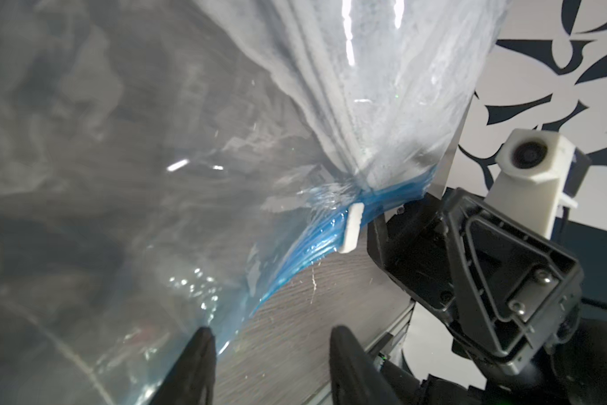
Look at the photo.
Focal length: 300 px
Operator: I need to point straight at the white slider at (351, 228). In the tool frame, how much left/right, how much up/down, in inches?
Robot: right 2.0 / down 0.8
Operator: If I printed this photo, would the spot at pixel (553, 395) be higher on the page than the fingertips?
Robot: no
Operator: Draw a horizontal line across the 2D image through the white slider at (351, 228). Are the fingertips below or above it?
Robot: below
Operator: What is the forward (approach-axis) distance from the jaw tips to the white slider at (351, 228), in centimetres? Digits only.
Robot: 8.7
